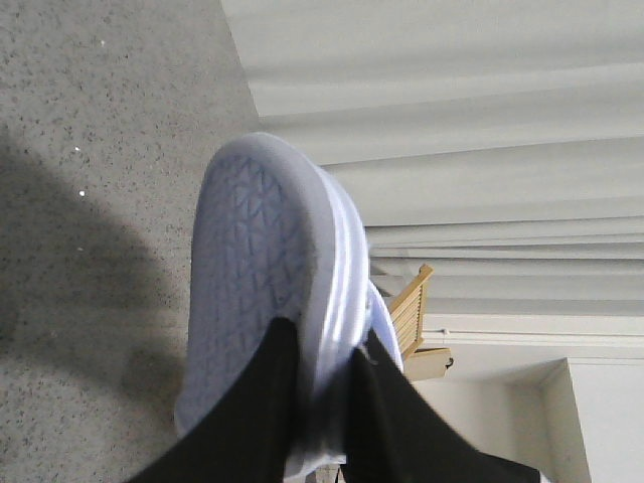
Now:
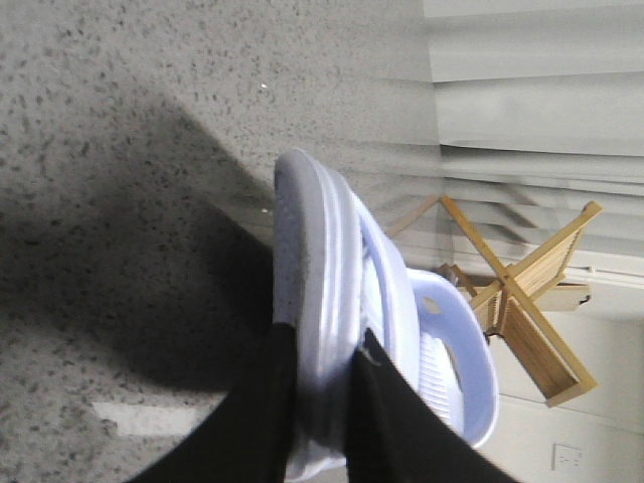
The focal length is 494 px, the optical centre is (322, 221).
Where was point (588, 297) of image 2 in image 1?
[451, 360]
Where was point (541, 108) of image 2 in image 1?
[368, 187]
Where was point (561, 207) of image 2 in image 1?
[407, 274]
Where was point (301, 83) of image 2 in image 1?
[119, 152]
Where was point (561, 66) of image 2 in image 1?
[372, 152]
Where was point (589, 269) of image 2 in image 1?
[443, 331]
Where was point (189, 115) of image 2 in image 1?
[2, 164]
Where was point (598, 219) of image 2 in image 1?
[436, 283]
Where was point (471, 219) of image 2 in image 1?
hidden
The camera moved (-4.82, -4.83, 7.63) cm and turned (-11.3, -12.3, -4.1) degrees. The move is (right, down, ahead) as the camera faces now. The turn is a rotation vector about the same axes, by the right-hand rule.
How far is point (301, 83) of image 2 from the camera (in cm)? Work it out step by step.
Match in image 1: (119, 152)
Lens distortion: small
With the camera's turn undone = (119, 152) rotated by (11.3, 12.3, 4.1) degrees = (237, 45)
Shift in x = 237 - 301 = -64 px
Pixels from centre = 237 - 322 = -85 px
Depth = (focal length * move right - pixels from centre * move ahead) / shift = (494 * (-4.82) - (-85) * 7.63) / (-64) = (-2381.08 - (-648.55)) / (-64) = -1732.53 / (-64) = 27.1 cm
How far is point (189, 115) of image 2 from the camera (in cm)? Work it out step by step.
Match in image 1: (2, 164)
Lens distortion: small
With the camera's turn undone = (2, 164) rotated by (11.3, 12.3, 4.1) degrees = (134, 55)
Shift in y = 55 - 115 = -60 px
Pixels from centre = 55 - 221 = -166 px
Depth = (focal length * move down - pixels from centre * move ahead) / shift = (494 * (-4.83) - (-166) * 7.63) / (-60) = (-2386.02 - (-1266.58)) / (-60) = -1119.44 / (-60) = 18.7 cm
